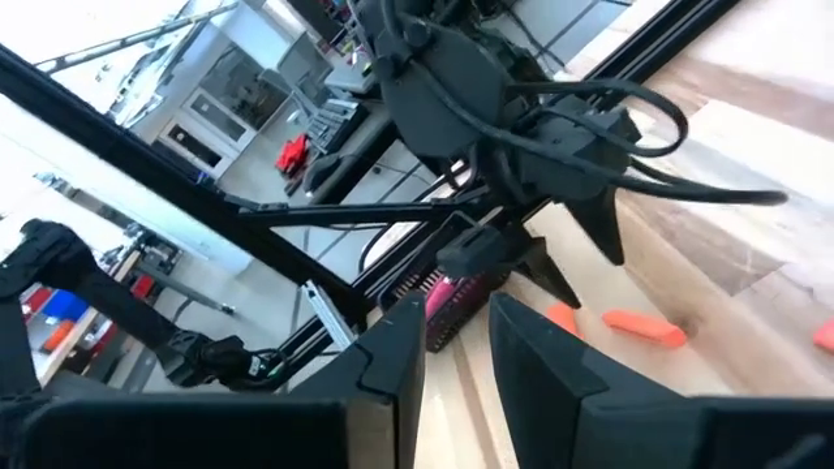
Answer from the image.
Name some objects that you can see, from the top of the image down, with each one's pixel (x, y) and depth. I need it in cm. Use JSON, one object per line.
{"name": "computer keyboard", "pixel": [329, 129], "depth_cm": 113.6}
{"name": "red cloth", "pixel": [293, 154], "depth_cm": 125.5}
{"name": "orange carrot", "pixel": [657, 330], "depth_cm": 31.2}

